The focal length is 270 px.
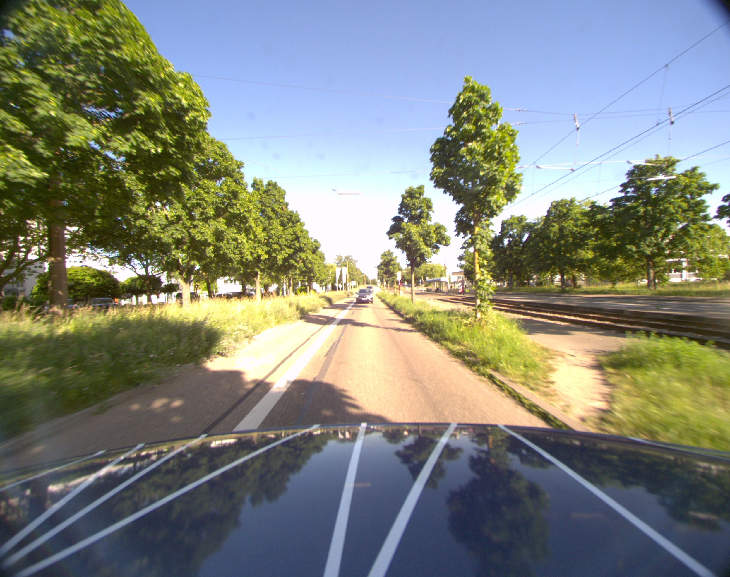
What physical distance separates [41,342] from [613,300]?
3097 cm

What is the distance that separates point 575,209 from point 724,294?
721 inches

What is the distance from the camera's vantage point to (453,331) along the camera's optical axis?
7145 millimetres

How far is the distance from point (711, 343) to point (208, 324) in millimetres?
14197

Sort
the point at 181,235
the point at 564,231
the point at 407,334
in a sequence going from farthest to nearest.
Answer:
1. the point at 564,231
2. the point at 181,235
3. the point at 407,334

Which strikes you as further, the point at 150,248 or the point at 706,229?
the point at 706,229

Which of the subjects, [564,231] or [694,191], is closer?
[694,191]

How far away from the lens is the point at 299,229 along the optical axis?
28517mm

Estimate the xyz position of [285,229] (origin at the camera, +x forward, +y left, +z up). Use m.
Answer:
(29.10, 8.71, 6.38)

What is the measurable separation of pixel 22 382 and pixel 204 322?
13.7 feet

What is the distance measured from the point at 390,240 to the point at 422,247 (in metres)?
4.28

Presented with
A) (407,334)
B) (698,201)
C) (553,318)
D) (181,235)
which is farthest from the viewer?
(698,201)

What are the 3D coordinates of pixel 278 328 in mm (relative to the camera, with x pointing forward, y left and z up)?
(11045, 3617, -1650)

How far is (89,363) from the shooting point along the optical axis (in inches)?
162

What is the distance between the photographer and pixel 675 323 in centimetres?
1008

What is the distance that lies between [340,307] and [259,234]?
29.2 ft

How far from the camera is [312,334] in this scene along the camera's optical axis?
9840 millimetres

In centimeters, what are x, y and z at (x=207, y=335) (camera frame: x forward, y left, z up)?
(595, 353, -105)

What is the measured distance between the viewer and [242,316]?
1035cm

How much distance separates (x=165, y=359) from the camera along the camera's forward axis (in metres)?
5.00

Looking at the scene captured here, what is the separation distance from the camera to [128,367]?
4177mm

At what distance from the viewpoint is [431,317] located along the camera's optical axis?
37.8 ft

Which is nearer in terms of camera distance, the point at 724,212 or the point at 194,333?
the point at 194,333
